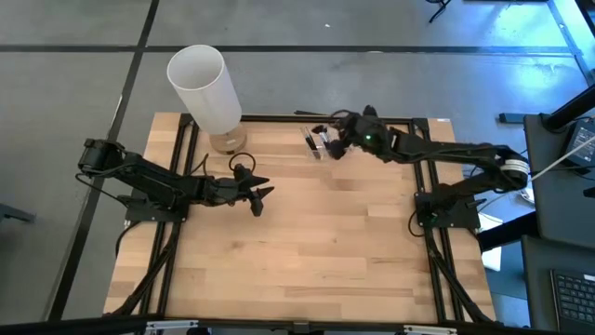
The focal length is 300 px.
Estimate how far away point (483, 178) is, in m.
0.759
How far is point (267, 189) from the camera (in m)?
0.936
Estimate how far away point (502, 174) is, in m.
0.662
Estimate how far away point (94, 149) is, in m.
0.696
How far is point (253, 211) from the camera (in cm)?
88.1
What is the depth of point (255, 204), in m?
0.866
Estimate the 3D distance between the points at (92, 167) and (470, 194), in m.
0.970
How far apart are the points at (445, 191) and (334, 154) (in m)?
0.360
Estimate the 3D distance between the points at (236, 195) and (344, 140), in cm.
36.0
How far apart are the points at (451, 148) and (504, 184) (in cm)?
14.2
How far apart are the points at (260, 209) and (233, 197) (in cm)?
8.9
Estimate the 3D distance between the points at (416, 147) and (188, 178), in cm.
61.2
